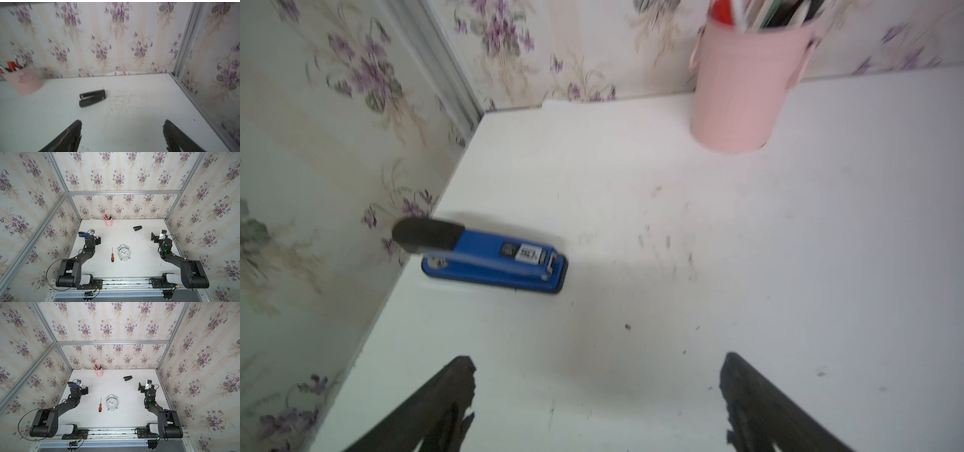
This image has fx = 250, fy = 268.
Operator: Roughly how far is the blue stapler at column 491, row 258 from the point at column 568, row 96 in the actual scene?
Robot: ~12.7 in
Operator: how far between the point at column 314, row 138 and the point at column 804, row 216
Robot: ~18.8 in
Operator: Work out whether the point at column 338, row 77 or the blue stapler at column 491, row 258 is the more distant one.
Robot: The point at column 338, row 77
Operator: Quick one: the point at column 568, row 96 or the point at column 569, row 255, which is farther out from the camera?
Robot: The point at column 568, row 96
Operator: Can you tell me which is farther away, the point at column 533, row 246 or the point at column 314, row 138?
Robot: The point at column 314, row 138
